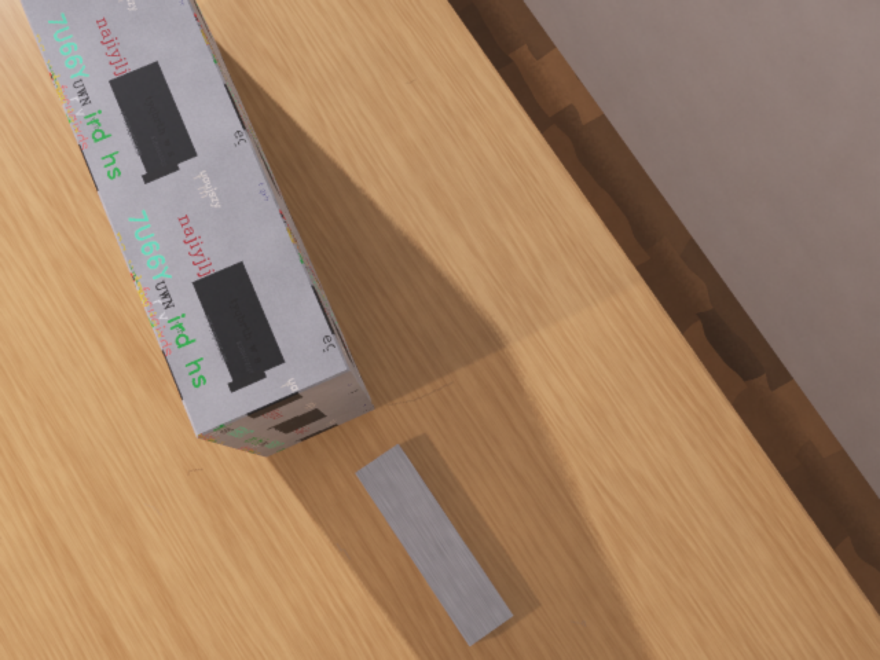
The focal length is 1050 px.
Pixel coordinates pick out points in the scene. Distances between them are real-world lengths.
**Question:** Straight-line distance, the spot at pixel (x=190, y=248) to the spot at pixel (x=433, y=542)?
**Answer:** approx. 18.9 centimeters

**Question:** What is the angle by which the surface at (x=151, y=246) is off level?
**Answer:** approx. 0 degrees

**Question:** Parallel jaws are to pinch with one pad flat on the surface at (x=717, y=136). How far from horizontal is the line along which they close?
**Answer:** approx. 0 degrees

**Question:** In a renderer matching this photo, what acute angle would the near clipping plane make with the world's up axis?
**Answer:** approx. 81 degrees

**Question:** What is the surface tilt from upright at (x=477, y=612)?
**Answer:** approx. 90 degrees

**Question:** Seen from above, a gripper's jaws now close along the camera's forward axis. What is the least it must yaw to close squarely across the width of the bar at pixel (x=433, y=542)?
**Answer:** approx. 56 degrees

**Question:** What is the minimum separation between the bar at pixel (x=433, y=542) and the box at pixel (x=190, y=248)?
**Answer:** approx. 2.0 centimeters

